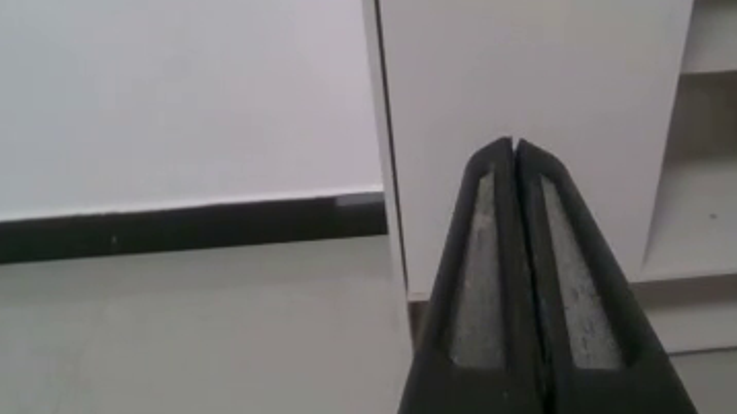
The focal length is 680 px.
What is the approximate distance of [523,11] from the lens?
13.95 inches

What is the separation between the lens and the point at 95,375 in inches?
23.71

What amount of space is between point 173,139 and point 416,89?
0.311 m

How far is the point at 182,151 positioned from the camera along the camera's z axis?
62.9cm

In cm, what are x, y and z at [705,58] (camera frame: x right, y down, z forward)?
(22.7, -10.0, 42.4)

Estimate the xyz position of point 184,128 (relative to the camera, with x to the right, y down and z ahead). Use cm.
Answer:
(-16.0, -7.0, 61.7)

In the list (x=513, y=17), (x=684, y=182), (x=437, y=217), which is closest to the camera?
(x=513, y=17)

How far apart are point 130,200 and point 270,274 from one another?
0.479ft

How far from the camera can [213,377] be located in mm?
587

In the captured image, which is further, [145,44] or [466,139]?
[145,44]

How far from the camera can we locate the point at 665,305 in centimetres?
57.1

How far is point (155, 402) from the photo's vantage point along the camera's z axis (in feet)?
1.893

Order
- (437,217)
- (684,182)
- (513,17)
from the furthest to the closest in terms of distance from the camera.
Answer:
(684,182) > (437,217) > (513,17)

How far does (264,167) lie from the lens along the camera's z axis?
638mm

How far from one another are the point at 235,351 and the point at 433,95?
0.324 metres

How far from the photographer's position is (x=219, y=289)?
25.69 inches

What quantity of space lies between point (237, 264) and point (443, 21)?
0.384 metres

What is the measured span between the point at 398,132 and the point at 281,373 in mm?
273

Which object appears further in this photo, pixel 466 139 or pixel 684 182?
pixel 684 182

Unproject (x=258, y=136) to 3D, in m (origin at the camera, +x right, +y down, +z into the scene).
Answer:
(-0.097, -0.063, 0.620)

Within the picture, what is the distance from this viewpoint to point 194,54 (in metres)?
0.577

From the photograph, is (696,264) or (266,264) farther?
(266,264)

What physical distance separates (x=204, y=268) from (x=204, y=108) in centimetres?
15.9
